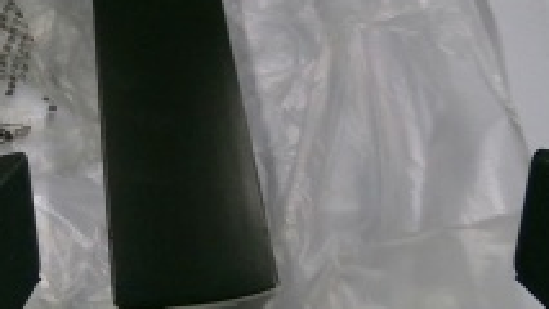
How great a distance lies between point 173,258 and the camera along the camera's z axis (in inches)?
6.37

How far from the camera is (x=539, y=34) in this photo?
306 millimetres

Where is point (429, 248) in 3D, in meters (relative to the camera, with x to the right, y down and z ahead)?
(0.064, 0.039, 0.242)

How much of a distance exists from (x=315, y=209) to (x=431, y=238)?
0.170 feet

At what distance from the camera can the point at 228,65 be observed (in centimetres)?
19.4

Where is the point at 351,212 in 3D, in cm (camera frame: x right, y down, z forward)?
(3.1, 2.4, 23.4)

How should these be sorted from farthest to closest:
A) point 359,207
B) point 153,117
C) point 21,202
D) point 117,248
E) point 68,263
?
1. point 359,207
2. point 68,263
3. point 153,117
4. point 117,248
5. point 21,202

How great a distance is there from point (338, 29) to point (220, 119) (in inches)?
4.50

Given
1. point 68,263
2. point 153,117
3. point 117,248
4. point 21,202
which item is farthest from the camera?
point 68,263

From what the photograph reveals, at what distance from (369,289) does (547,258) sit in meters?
0.135

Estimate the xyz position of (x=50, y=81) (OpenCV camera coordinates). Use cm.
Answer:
(-9.7, -3.2, 23.4)

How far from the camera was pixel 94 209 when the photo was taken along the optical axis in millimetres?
218

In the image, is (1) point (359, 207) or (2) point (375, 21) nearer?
(1) point (359, 207)

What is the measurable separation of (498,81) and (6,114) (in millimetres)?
235

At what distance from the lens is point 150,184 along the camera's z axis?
0.170 metres

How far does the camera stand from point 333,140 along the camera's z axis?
0.250 metres

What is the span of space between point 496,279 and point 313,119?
101 mm

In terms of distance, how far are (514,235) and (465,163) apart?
0.037m

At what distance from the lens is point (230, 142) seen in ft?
0.594

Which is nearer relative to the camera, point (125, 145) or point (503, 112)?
point (125, 145)

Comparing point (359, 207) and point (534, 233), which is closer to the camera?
point (534, 233)

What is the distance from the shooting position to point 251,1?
10.87 inches

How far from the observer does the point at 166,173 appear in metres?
0.173
